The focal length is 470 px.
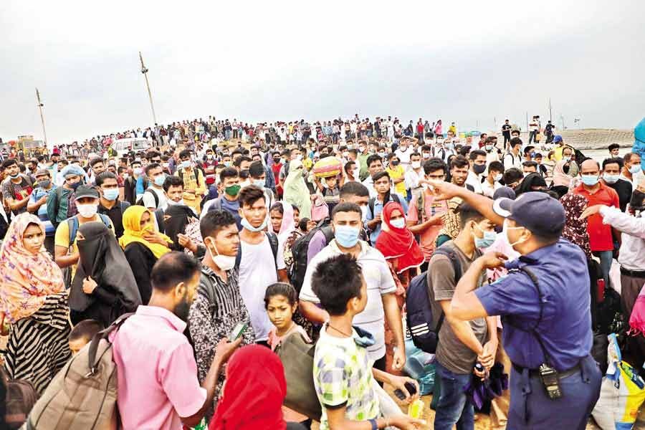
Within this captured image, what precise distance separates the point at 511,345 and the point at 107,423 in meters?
1.94

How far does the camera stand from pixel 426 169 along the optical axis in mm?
5438

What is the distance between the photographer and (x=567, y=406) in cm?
238

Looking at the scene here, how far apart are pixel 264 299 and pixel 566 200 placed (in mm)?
3393

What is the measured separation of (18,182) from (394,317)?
8.32 metres

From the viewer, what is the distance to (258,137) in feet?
99.2

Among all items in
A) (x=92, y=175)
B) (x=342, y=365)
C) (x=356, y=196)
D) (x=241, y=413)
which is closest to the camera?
(x=241, y=413)

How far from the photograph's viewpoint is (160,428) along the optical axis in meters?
2.16

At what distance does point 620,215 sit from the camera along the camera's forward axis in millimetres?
3996

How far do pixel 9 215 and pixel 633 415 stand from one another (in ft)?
31.6

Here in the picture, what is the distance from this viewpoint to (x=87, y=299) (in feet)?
12.2

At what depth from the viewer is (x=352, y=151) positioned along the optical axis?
10430 millimetres

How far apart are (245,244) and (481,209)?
1.77m

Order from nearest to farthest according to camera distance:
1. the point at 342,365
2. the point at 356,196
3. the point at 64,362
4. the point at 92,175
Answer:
the point at 342,365 → the point at 64,362 → the point at 356,196 → the point at 92,175

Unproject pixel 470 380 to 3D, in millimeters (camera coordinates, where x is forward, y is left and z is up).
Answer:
(3111, -970, -1083)

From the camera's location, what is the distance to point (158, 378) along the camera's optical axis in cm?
208

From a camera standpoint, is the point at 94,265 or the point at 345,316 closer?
the point at 345,316

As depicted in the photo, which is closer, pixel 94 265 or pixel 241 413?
pixel 241 413

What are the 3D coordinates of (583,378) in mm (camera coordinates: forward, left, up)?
(2375, -1304, -819)

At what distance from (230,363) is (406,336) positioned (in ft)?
11.2

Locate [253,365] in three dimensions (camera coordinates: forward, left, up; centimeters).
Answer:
(190, 28, -60)

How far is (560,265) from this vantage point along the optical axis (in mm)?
2262

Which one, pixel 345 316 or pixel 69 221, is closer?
pixel 345 316
